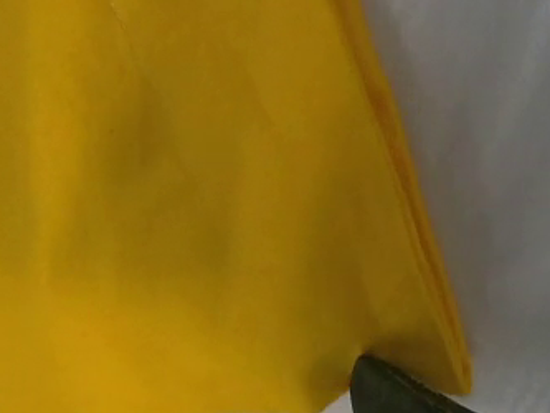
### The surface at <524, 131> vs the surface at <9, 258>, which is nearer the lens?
surface at <524, 131>

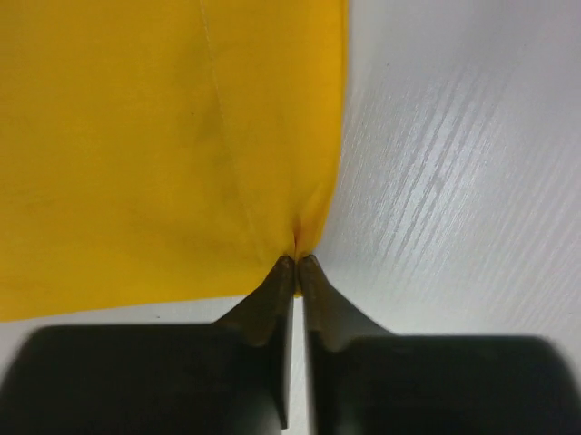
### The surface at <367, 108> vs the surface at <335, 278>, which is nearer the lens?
surface at <367, 108>

